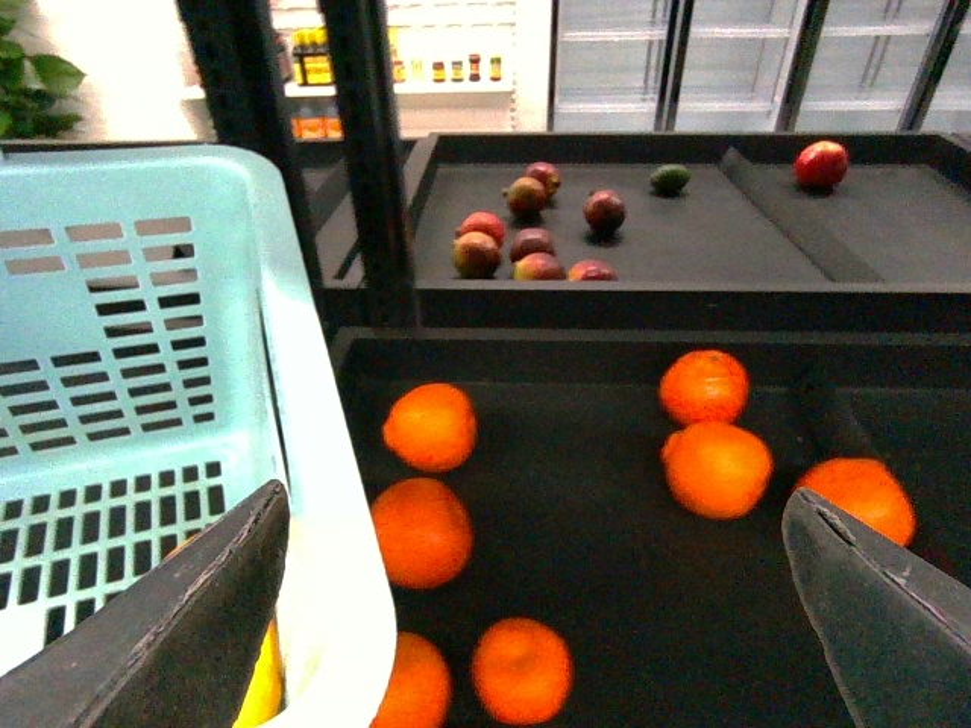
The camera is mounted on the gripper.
How far away is the black upright post at [366, 152] from the hand's fingertips?
=> 35.3 cm
